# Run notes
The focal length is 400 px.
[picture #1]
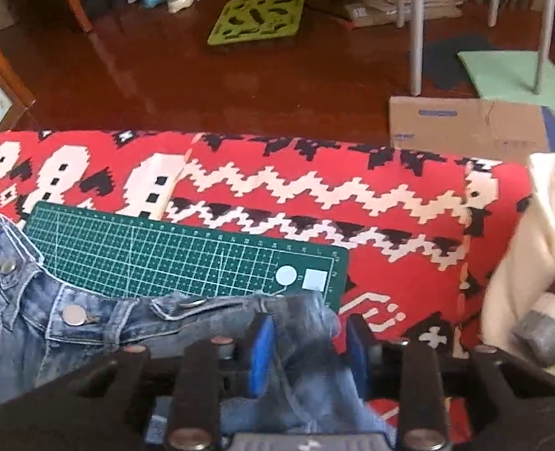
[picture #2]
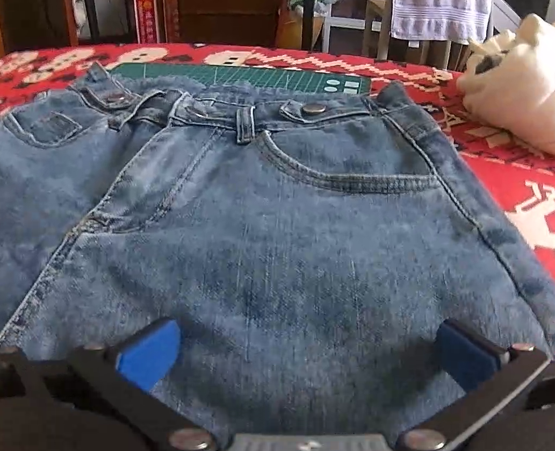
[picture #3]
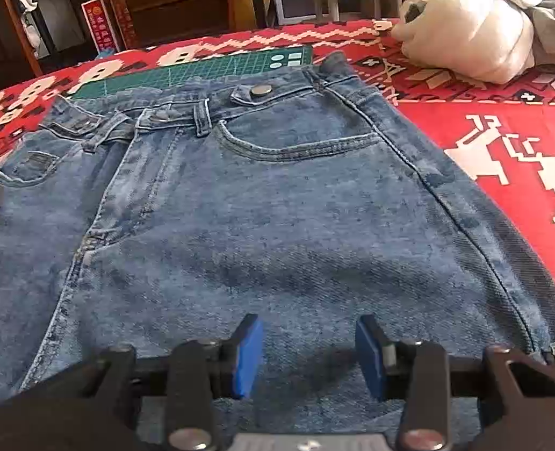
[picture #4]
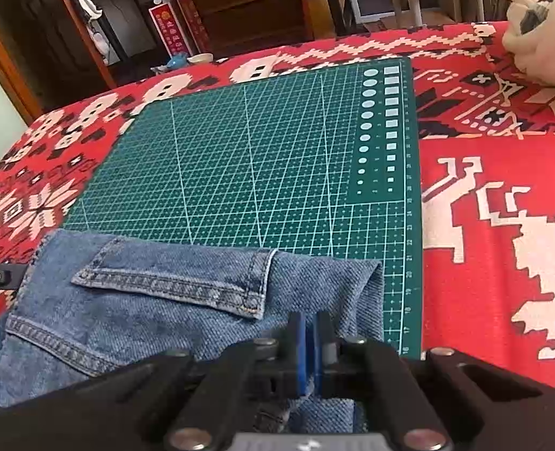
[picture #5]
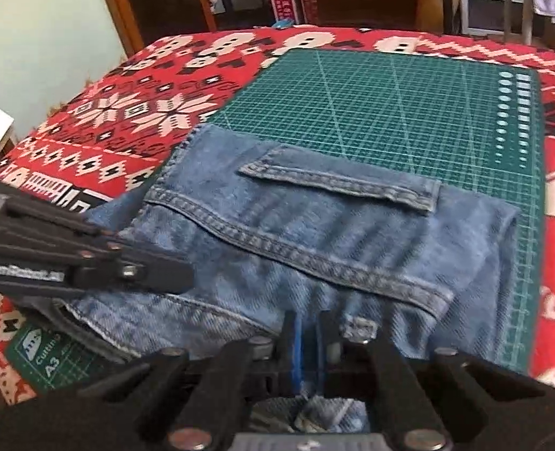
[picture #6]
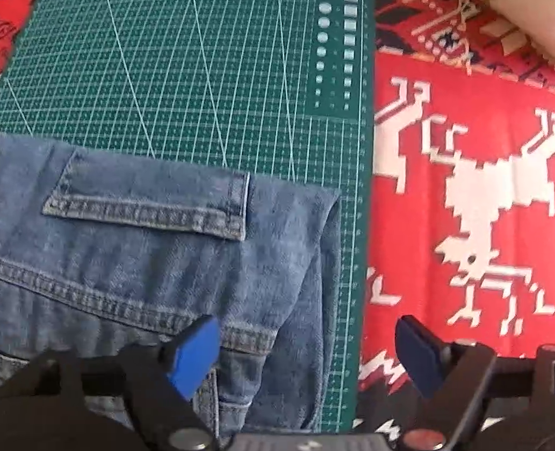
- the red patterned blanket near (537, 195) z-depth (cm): 23.2
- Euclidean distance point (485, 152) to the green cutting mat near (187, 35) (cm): 22.7
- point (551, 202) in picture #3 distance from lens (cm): 21.0
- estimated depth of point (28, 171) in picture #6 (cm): 21.6
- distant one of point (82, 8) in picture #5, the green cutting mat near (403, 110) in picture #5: point (82, 8) in picture #5
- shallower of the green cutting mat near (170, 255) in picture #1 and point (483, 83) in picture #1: green cutting mat near (170, 255) in picture #1
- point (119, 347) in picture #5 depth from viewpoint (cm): 18.5
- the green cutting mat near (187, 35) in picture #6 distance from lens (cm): 26.3
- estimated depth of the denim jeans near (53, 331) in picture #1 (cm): 24.8
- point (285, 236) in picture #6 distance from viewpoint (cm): 20.4
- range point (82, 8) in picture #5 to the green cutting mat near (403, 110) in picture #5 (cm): 152.6
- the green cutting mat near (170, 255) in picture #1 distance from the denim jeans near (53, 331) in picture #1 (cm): 10.7
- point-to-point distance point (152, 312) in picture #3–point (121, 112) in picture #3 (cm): 23.8
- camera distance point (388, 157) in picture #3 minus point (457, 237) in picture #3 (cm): 5.3
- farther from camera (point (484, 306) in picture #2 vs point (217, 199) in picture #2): point (217, 199) in picture #2
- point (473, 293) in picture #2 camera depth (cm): 16.7
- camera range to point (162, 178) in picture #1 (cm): 32.9
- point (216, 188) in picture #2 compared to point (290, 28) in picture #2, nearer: point (216, 188) in picture #2
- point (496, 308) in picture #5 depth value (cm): 16.4
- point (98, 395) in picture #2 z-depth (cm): 6.5
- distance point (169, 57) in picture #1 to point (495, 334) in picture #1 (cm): 142.9
